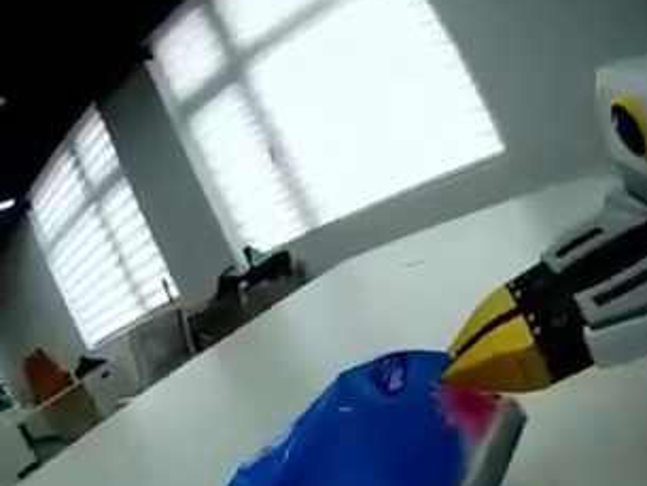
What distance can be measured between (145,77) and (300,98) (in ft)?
4.882

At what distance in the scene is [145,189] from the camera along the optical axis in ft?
11.602

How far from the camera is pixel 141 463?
498 millimetres

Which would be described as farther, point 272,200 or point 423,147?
point 272,200

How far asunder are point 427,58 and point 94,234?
11.207 feet

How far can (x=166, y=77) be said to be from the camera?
3.231 meters

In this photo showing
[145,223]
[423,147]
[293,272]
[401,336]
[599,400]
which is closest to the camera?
[599,400]

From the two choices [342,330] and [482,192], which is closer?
[342,330]

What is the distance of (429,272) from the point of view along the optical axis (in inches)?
34.28

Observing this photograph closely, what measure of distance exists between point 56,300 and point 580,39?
17.559ft

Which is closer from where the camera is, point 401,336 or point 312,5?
point 401,336

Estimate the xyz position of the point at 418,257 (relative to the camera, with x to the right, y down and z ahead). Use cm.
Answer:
(23.9, 3.4, 111.8)

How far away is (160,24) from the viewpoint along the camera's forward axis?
10.338 ft

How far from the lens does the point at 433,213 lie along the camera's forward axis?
7.962ft

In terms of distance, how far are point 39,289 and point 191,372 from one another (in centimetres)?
481.9

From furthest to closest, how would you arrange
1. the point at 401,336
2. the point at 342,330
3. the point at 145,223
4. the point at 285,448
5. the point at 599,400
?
the point at 145,223 > the point at 342,330 > the point at 401,336 > the point at 599,400 > the point at 285,448

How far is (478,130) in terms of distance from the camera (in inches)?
87.81

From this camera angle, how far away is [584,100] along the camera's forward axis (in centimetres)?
186.5

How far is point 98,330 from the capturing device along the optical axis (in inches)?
172.28

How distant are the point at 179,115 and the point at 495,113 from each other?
225.3cm

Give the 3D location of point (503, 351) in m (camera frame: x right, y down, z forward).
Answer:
(0.072, 0.041, 0.166)

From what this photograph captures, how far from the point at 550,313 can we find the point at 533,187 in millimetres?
2188

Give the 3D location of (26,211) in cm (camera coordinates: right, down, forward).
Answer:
(-358.0, -57.7, 463.5)
